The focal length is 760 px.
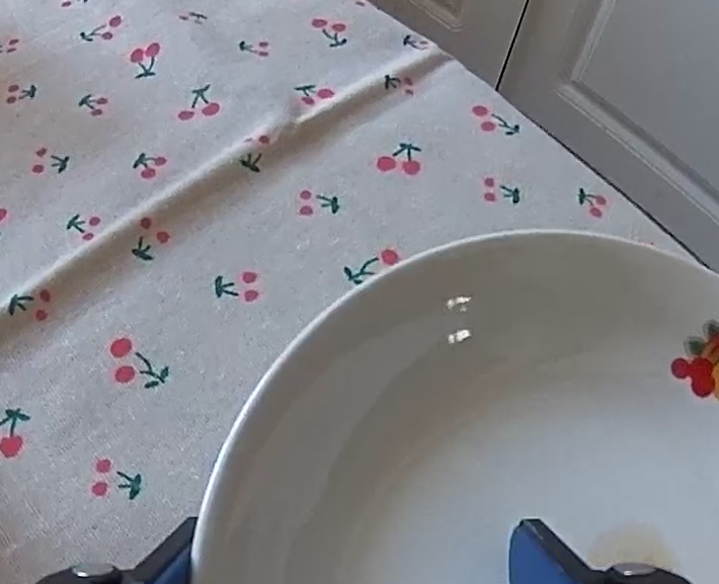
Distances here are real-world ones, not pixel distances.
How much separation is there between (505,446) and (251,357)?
0.073 meters

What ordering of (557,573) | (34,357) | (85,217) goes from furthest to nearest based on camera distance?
(85,217) > (34,357) > (557,573)

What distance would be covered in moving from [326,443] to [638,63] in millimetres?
723

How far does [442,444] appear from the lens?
166 mm

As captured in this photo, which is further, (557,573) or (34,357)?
(34,357)

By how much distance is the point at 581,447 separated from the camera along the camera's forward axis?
6.88 inches

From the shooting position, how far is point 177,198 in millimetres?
226

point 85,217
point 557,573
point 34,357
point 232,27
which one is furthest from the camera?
point 232,27

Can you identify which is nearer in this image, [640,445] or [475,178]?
[640,445]

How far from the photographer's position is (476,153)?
25.6cm

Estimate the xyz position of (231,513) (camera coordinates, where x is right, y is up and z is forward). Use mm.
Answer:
(-23, -40, 131)

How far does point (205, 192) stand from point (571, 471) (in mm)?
136

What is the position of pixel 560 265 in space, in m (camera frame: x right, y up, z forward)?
(0.047, 0.007, 0.172)

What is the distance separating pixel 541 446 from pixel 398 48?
0.177 metres

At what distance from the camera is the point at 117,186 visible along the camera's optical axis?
22.8 cm

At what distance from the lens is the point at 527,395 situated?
6.92 inches

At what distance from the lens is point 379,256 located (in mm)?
227

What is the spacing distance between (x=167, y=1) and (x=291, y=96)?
2.90 inches

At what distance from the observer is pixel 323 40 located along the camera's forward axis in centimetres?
28.3

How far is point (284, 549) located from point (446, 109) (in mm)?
178

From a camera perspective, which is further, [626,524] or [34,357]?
[34,357]

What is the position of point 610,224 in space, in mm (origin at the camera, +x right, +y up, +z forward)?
(85, 24, 247)

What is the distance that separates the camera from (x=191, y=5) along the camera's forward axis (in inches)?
11.29
